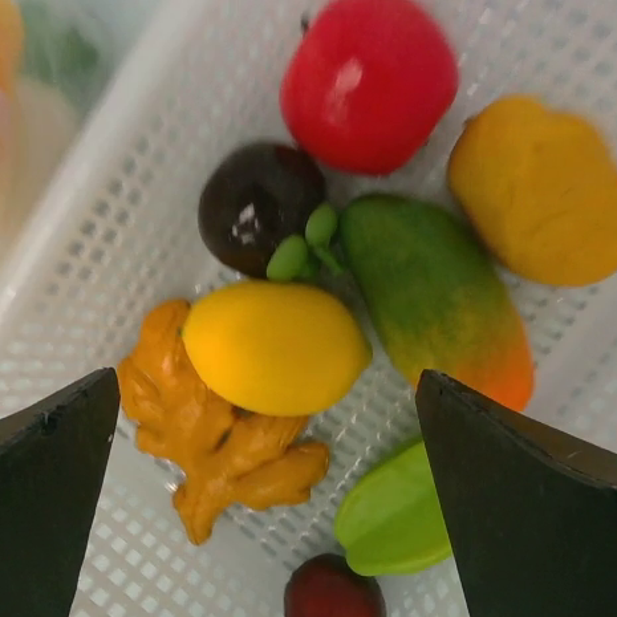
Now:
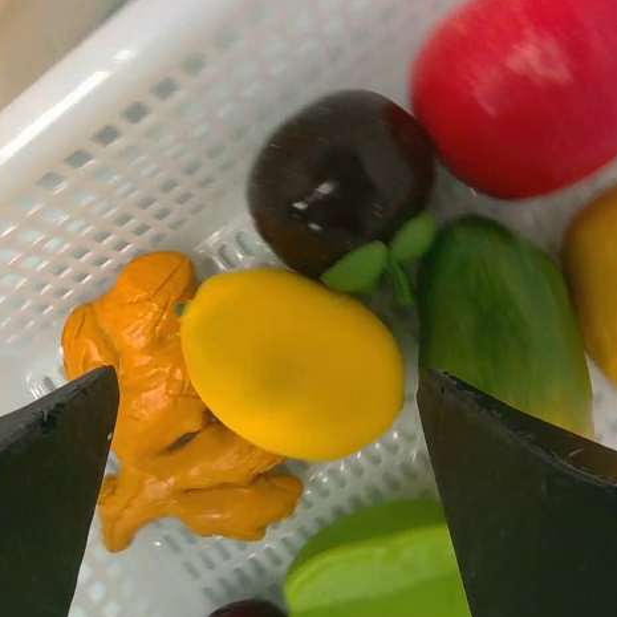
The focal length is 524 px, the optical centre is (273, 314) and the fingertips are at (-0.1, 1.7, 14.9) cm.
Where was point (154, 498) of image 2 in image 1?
[215, 490]
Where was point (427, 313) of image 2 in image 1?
[357, 275]
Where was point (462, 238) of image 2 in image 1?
[354, 213]
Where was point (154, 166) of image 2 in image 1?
[132, 240]
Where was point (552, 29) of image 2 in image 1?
[350, 60]
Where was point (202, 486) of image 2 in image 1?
[248, 469]
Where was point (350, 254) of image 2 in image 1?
[277, 250]
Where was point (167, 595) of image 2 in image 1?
[254, 574]
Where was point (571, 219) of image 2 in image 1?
[445, 163]
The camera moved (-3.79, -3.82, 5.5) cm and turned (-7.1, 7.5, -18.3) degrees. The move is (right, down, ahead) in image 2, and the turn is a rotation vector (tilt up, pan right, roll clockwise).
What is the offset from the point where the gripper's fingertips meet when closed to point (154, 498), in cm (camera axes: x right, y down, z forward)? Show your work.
Match in image 1: (215, 490)
Lens distortion: small
Without the rotation = (215, 490) rotated by (7.1, -7.5, 18.3) degrees = (105, 388)
Shift in y = 388 − 498 = -110 px
Pixels from centre = 388 − 314 = 74 px
Depth = (focal length × move down − pixels from centre × move ahead) ÷ shift = (524 × (-3.82) − 74 × 5.5) ÷ (-110) = (-2001.68 − 407) ÷ (-110) = -2408.68 ÷ (-110) = 21.9 cm
Right of the camera = (x − centre x) × depth ÷ focal length = (154 − 273) × 21.9 ÷ 524 = -5.0 cm
Down from the camera = (y − centre y) × depth ÷ focal length = (498 − 314) × 21.9 ÷ 524 = 7.7 cm
From the fingertips = (right, down, depth) − fingertips = (-5.0, 7.7, 21.9) − (-0.1, 1.7, 14.9) = (-4.9, 6.0, 7.0) cm
Is that point where the fingertips would close? no
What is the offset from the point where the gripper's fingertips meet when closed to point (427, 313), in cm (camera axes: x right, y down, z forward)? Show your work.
Match in image 1: (357, 275)
Lens distortion: small
Without the rotation = (357, 275) rotated by (7.1, -7.5, 18.3) degrees = (308, 229)
Shift in x = 308 − 427 = -119 px
Pixels from centre = 308 − 273 = 35 px
Depth = (focal length × move right − pixels from centre × move ahead) ÷ shift = (524 × (-3.79) − 35 × 5.5) ÷ (-119) = (-1985.96 − 192.5) ÷ (-119) = -2178.46 ÷ (-119) = 18.3 cm
Right of the camera = (x − centre x) × depth ÷ focal length = (427 − 273) × 18.3 ÷ 524 = 5.4 cm
Down from the camera = (y − centre y) × depth ÷ focal length = (313 − 314) × 18.3 ÷ 524 = 0.0 cm
From the fingertips = (right, down, depth) − fingertips = (5.4, 0.0, 18.3) − (-0.1, 1.7, 14.9) = (5.5, -1.7, 3.4) cm
Is that point where the fingertips would close? no
